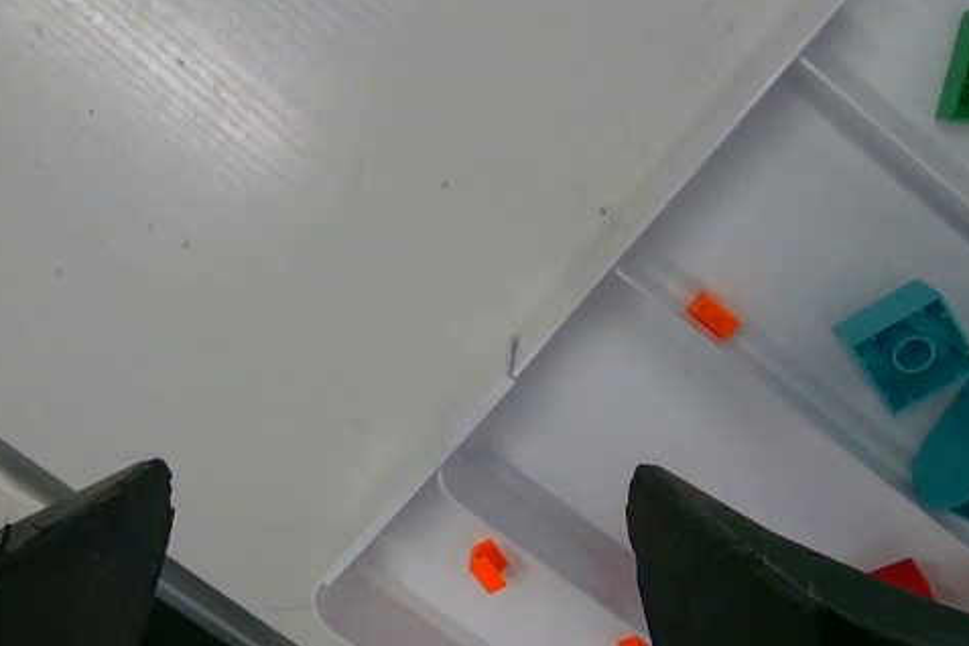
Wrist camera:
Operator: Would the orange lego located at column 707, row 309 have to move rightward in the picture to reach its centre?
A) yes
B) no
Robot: B
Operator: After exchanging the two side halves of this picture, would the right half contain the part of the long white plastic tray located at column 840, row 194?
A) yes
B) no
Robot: B
